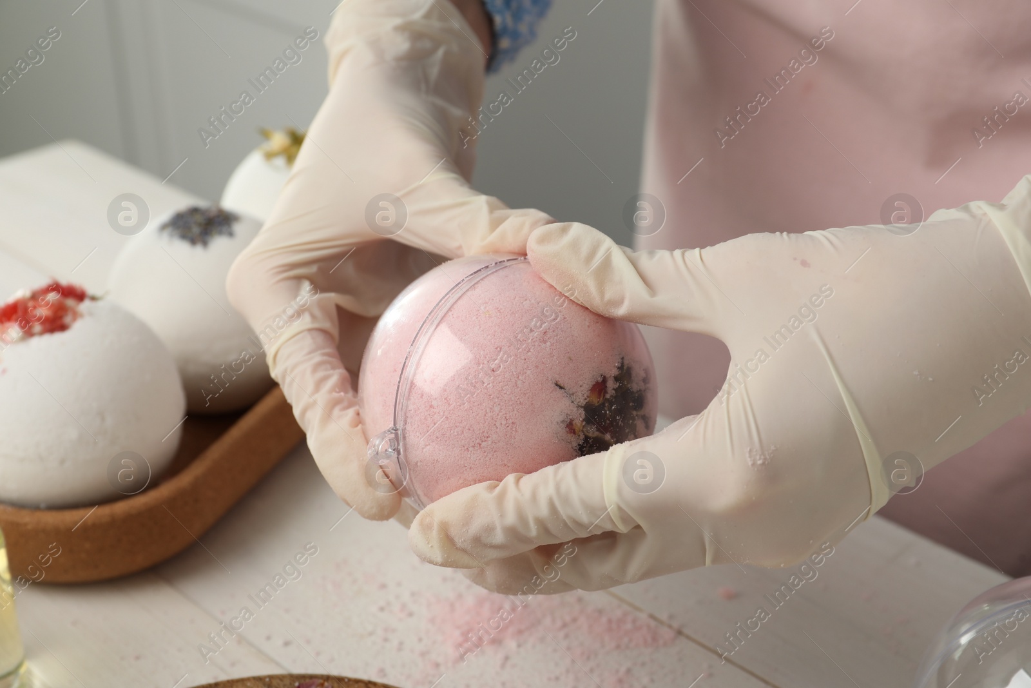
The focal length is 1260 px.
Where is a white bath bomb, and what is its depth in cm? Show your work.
Pixel: (196, 304)
Edges: (165, 218), (233, 409)
Apparent size = √((233 − 165)² + (409 − 218)²) = 203 px
Physical size ≈ 7.3 cm
Distance from the camera = focal length × physical size ÷ apparent size = 1260 × 7.3 ÷ 203 = 45.3 cm
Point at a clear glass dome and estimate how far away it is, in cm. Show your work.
Pixel: (496, 378)
Edges: (360, 397), (651, 358)
Apparent size = √((651 − 360)² + (397 − 358)²) = 294 px
Physical size ≈ 7.5 cm
Distance from the camera = focal length × physical size ÷ apparent size = 1260 × 7.5 ÷ 294 = 32.1 cm
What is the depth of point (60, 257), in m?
0.540
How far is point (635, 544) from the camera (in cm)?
33.2
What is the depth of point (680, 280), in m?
0.324
